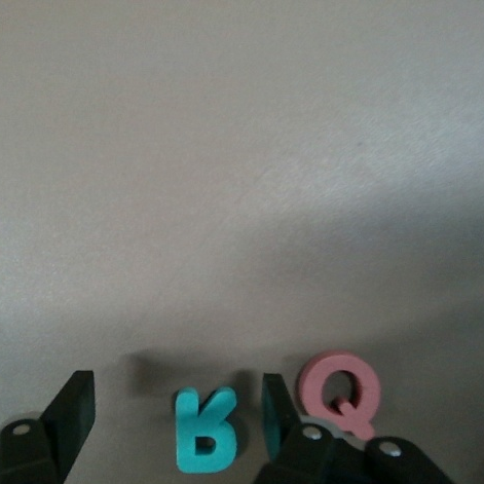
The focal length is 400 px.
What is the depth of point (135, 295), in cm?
17.4
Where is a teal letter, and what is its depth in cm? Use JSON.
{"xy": [205, 437], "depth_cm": 17.0}
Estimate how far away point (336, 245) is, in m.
0.173
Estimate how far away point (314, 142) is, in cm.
17.4
